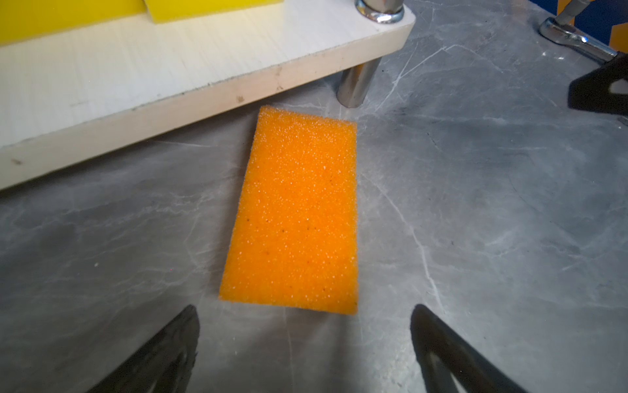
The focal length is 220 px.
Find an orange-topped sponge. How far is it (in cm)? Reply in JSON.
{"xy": [293, 250], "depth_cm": 11.6}
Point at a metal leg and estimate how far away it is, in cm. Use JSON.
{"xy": [356, 79], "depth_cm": 16.9}
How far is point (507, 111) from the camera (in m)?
0.21
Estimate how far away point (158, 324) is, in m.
0.11
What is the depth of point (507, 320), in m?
0.14
